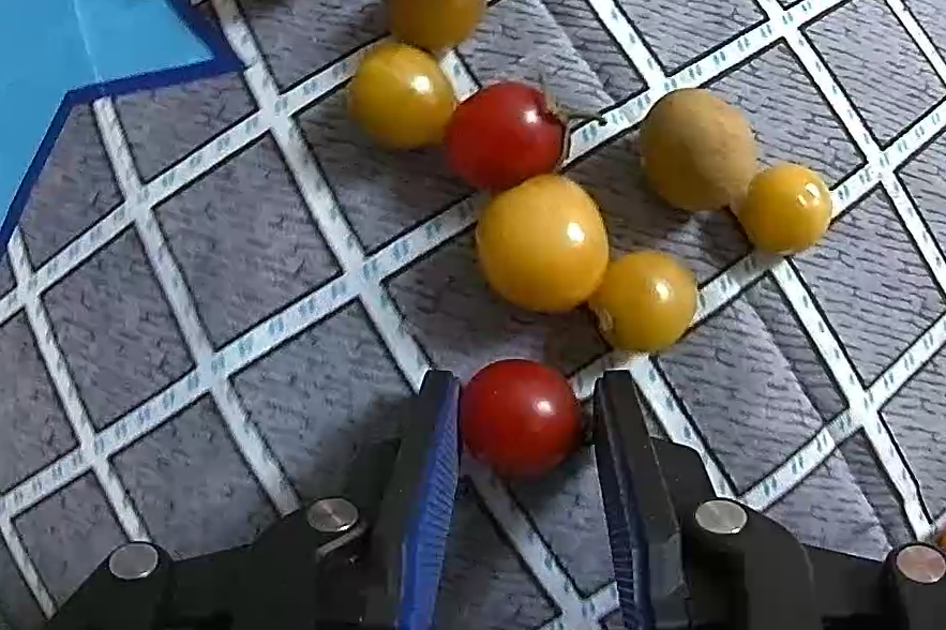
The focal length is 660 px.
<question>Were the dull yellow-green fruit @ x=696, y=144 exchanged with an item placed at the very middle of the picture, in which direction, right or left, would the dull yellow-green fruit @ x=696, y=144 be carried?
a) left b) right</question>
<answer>a)</answer>
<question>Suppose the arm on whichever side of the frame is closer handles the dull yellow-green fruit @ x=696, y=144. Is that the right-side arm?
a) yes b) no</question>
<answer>a)</answer>
